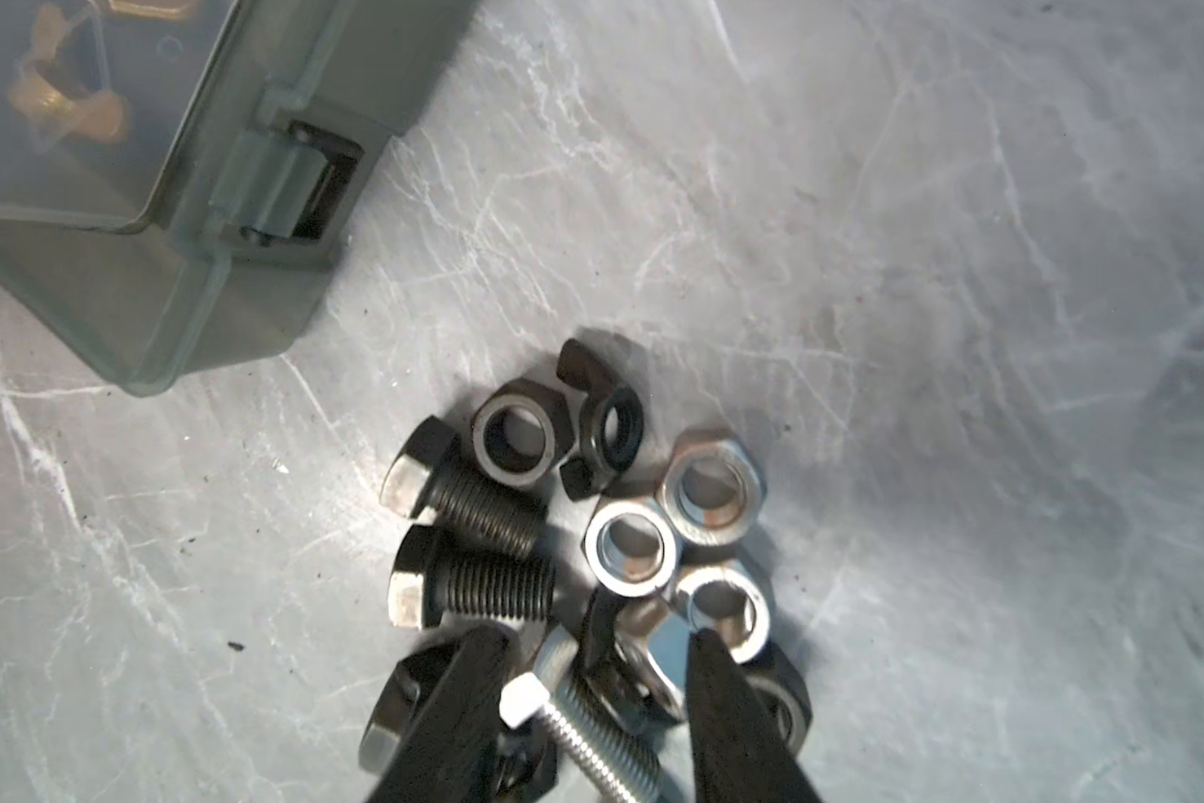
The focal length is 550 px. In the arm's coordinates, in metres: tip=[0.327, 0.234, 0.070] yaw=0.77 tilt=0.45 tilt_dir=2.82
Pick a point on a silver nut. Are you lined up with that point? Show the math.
Silver nut: pixel (711, 487)
Going straight down, the gripper lands at: (628, 542)
Offset right in the image ≈ 0.020 m
Offset up in the image ≈ 0.014 m
Image right, in the arm's axes = (cos(yaw), sin(yaw)) = (cos(0.77), sin(0.77)) = (0.718, 0.696)
Image up, in the arm's axes = (-sin(yaw), cos(yaw)) = (-0.696, 0.718)
Move = offset right * image right + offset up * image up = 0.020 * (0.718, 0.696) + 0.014 * (-0.696, 0.718) = (0.005, 0.024) m
New position = tip + move = (0.327, 0.234) + (0.005, 0.024) = (0.332, 0.258) m
Distance to move = sqrt(0.005^2 + 0.024^2) = 0.025 m
Lined up (within 0.02 m)? 0.025 >= 0.02, so no
